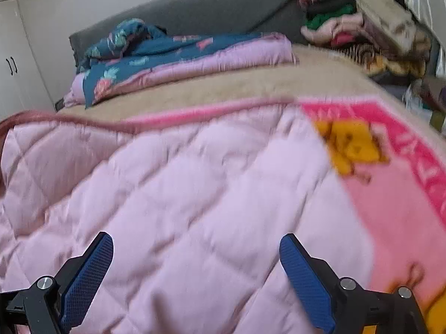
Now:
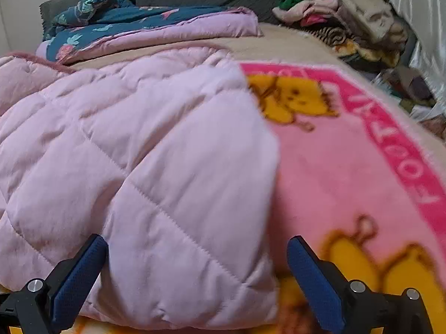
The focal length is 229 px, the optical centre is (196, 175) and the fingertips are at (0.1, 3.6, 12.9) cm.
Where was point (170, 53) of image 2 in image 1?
[243, 116]
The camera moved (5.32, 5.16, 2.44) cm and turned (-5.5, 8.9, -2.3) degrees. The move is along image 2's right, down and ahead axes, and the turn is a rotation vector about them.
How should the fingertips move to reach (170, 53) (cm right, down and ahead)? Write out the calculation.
Match in image 1: (243, 116)
Lens distortion: too large to triangulate
Depth ≈ 22.0 cm
Right of the camera ≈ -2.8 cm
Down from the camera ≈ -13.1 cm
Offset = (right, down, depth) - fingertips = (-2.8, -13.1, 22.0) - (0.1, 3.6, 12.9) = (-2.9, -16.7, 9.1) cm
Between the fingers? no
